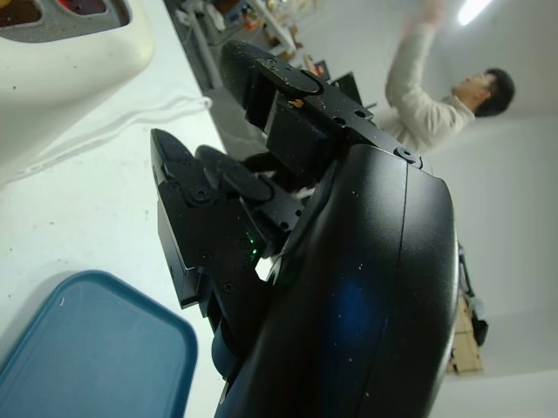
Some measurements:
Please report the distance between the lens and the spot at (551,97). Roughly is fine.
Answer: 2.8 m
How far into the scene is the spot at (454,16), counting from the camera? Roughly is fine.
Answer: 3.1 m
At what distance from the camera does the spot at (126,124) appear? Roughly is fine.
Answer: 0.3 m
